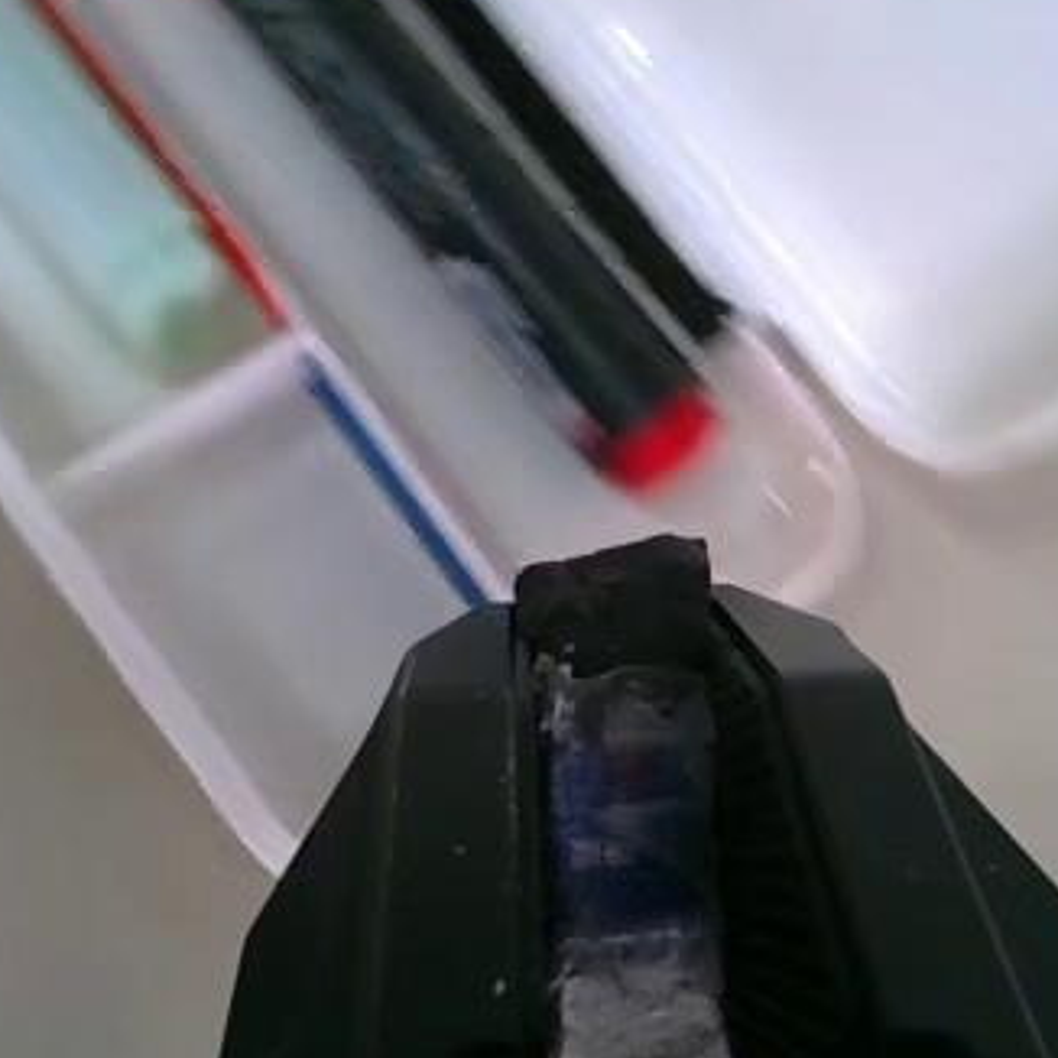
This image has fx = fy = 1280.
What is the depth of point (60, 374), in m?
0.152
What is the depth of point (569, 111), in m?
0.161
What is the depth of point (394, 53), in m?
0.158
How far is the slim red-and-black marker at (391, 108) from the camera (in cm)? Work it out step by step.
Real span: about 1.5 cm
Endpoints: (345, 148), (440, 69)
Apparent span = sqrt((440 - 345)^2 + (148 - 69)^2) = 124 px
Distance from the camera = focal length * real span / apparent span = 1280 * 1.5 / 124 = 15.5 cm
